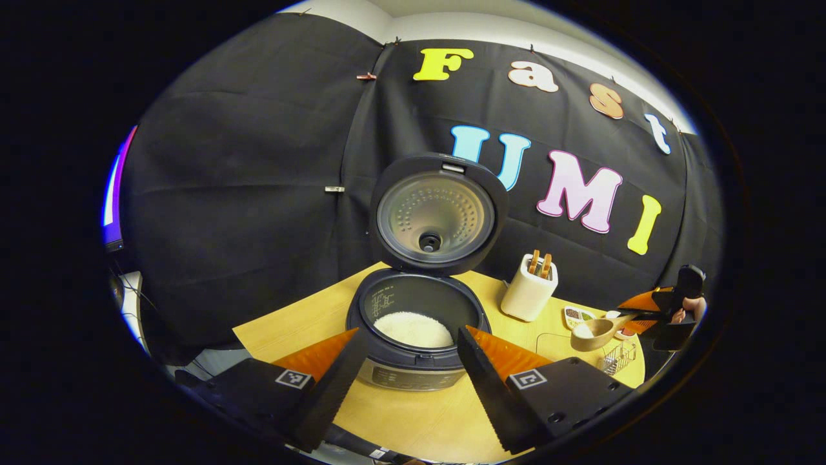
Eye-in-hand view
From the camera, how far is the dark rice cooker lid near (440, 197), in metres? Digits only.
0.331
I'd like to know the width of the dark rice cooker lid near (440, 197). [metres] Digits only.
0.229
